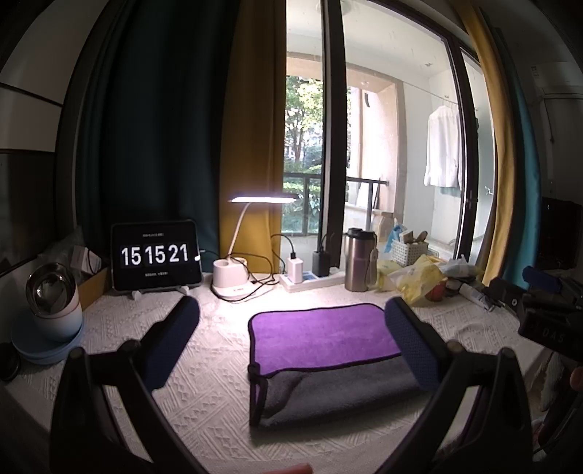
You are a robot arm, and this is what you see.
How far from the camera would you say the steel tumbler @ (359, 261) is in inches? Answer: Approximately 21.6 inches.
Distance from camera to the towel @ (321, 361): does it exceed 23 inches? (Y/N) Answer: N.
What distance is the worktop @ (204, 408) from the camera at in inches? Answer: Approximately 8.1 inches.
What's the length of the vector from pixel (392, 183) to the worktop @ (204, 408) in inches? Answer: Approximately 95.3 inches.
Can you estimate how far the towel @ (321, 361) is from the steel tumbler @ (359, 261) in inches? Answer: Approximately 11.8 inches.
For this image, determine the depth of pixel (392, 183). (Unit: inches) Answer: Approximately 84.9 inches.
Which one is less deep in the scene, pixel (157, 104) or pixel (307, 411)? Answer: Pixel (307, 411).
